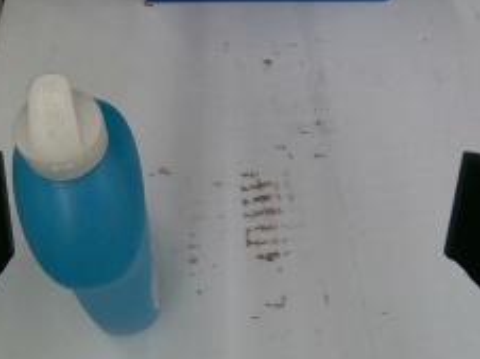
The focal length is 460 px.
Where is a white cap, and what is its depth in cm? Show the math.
Position in the image: (60, 124)
Opposite edges: (26, 106), (99, 162)
Size in pixels = √((99 - 26)² + (162 - 106)²) = 92 px
Physical size ≈ 3.2 cm
Distance from the camera = focal length × physical size / size in pixels = 460 × 3.2 / 92 = 16.0 cm
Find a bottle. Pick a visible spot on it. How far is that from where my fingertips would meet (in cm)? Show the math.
Where the fingertips would meet: at (222, 168), depth ≈ 11.2 cm
Bottle: at (75, 160), depth ≈ 16.6 cm
Forward = object depth - fingertip depth = 16.6 - 11.2 = 5.4 cm
Right of the fingertips ≈ -4.8 cm
Down from the fingertips ≈ 0.0 cm
Total distance = √(forward² + right² + down²) = √(5.4² + (-4.8)² + 0.0²) = 7.2 cm
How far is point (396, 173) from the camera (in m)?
0.37
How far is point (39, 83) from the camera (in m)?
0.16
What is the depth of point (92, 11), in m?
0.46
